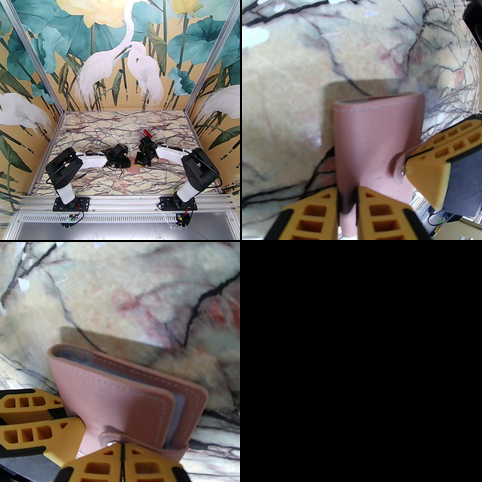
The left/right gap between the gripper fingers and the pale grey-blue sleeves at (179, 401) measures 21 mm right.
